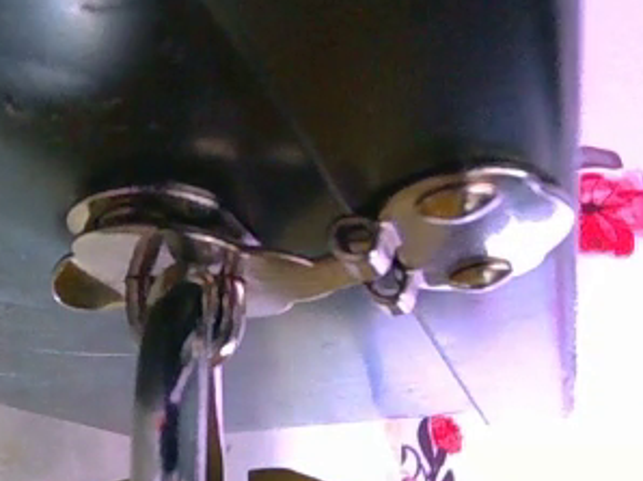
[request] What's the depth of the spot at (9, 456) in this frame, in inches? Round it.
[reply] It's roughly 7 inches from the lens.
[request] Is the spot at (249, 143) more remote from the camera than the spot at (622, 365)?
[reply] no
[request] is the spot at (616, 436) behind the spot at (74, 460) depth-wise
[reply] yes
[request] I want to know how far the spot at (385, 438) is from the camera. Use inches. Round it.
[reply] The spot at (385, 438) sits about 23 inches away.
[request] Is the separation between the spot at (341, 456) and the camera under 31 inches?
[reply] yes
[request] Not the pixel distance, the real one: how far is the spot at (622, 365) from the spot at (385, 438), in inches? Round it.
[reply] Around 8 inches.
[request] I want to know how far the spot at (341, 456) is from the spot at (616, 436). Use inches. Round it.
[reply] Approximately 11 inches.
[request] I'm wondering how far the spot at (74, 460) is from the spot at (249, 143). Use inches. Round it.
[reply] roughly 6 inches
